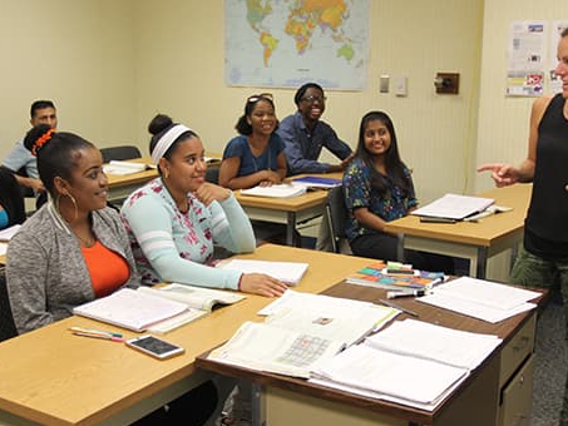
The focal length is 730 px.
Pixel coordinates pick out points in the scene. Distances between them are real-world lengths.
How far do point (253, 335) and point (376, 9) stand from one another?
4.05 meters

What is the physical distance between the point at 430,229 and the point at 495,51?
1.92 metres

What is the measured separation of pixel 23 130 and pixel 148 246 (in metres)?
3.87

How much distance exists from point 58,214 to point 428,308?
115cm

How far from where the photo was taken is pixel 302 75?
583 cm

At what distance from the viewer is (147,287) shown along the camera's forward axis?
7.73 feet

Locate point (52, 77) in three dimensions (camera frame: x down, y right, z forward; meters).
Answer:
(-1.12, -1.90, 6.05)

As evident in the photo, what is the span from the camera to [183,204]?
8.60 ft

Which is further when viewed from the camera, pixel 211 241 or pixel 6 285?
pixel 211 241

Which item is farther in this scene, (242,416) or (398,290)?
(242,416)

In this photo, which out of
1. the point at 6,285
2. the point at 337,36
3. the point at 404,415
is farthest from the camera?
the point at 337,36

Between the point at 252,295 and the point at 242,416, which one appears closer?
the point at 252,295

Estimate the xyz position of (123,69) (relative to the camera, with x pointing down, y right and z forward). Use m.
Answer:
(-1.30, -1.45, 6.67)

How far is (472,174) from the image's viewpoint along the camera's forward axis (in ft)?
17.1

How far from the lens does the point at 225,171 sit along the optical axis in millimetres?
4423

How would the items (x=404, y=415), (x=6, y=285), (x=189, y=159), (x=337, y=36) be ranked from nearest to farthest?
1. (x=404, y=415)
2. (x=6, y=285)
3. (x=189, y=159)
4. (x=337, y=36)

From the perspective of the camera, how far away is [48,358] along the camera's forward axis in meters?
1.77

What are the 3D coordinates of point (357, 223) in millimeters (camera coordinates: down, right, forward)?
(56, 386, 3810)

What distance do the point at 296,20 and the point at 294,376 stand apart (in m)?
4.50

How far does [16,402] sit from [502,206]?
2.74m

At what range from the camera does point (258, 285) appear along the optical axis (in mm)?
2299

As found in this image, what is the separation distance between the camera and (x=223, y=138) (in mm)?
6329

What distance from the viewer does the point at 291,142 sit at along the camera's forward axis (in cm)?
498
